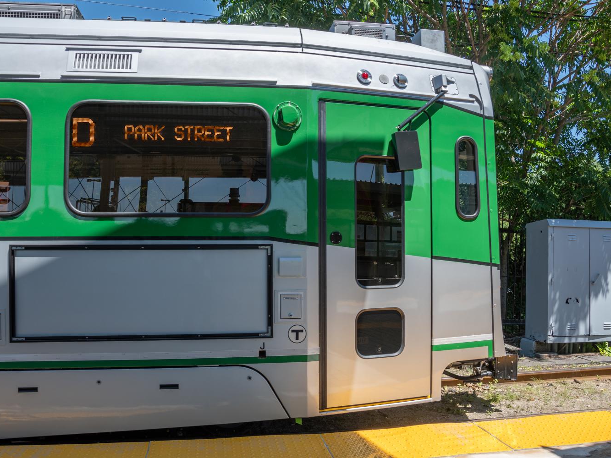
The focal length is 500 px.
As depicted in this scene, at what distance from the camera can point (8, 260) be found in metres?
3.51

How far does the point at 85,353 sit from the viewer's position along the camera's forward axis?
356 cm

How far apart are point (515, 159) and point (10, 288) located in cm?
856

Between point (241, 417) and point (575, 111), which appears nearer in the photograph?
point (241, 417)

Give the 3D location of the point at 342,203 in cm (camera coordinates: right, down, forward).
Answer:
(29, -20, 393)

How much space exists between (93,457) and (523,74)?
7.76 m

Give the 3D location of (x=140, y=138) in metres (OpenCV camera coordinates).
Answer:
(-1.21, -0.66, 3.68)

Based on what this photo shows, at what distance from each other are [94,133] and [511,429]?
13.0 ft

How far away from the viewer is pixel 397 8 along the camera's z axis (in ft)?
28.8

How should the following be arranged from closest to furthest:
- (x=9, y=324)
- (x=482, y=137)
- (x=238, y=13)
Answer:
(x=9, y=324) → (x=482, y=137) → (x=238, y=13)

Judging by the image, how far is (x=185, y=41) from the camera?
3.83 metres

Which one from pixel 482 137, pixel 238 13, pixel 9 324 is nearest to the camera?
pixel 9 324

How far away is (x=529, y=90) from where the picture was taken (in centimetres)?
793

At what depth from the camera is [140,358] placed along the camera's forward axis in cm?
359

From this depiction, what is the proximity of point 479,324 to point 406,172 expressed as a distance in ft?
4.81

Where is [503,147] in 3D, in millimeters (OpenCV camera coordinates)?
(3516, -1440, 8938)

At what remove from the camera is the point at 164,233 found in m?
3.63

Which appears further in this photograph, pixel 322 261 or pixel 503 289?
pixel 503 289

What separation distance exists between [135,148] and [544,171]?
7.64 meters

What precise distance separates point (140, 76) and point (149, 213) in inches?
40.4

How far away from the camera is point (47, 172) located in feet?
11.7

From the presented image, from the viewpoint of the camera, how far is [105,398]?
3.57m

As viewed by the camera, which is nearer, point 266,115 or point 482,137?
point 266,115
